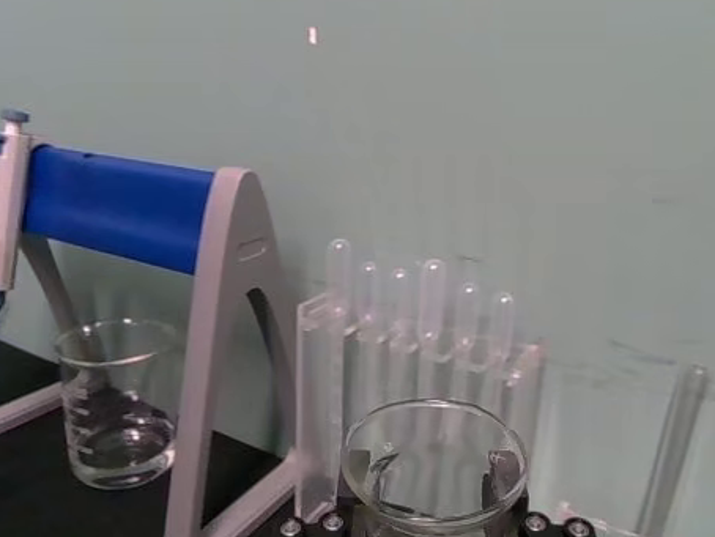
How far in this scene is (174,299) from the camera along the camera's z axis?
59.8 cm

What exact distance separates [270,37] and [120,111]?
7.36 inches

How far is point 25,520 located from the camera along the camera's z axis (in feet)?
1.570

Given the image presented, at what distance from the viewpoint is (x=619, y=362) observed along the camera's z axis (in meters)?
0.377

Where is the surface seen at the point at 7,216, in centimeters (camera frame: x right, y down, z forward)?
(-26.4, -3.9, 48.6)

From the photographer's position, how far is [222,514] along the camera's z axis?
469mm

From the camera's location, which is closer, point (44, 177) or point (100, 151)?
point (44, 177)

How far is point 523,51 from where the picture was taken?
366 millimetres

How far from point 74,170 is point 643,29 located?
1.304 feet

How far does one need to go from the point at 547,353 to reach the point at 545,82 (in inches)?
6.78

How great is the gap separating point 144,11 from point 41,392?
38.2cm

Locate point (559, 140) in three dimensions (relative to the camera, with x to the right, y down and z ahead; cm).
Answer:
(12.2, -7.7, 36.6)

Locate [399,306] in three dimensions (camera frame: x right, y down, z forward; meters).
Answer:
(0.027, 0.024, 0.396)

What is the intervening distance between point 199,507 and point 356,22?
0.342 meters

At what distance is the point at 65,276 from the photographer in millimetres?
680

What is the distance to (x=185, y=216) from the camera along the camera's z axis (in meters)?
0.418

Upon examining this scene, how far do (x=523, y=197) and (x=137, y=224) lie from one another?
26.2cm

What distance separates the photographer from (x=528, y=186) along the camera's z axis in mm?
383

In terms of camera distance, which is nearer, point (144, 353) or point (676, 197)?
point (676, 197)

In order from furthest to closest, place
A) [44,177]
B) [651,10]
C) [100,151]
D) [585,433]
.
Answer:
[100,151] → [44,177] → [585,433] → [651,10]

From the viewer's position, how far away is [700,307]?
343 mm

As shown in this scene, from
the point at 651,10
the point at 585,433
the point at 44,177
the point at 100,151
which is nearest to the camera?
the point at 651,10
